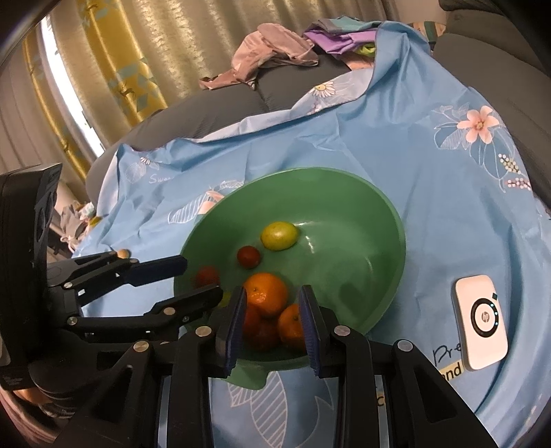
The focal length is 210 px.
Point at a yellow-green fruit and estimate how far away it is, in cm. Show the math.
Position in the image: (278, 235)
Edges: (260, 236), (298, 236)
Size in pixels = 298 − 260 = 38 px
Physical size ≈ 4.5 cm
Depth = focal length × physical size ÷ size in pixels = 210 × 4.5 ÷ 38 = 24.9 cm
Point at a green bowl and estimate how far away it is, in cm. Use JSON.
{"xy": [349, 251], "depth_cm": 22.1}
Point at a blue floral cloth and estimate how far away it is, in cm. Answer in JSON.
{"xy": [404, 126], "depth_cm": 39.3}
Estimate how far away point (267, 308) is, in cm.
18.6
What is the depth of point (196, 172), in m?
0.525
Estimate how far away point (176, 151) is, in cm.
52.6
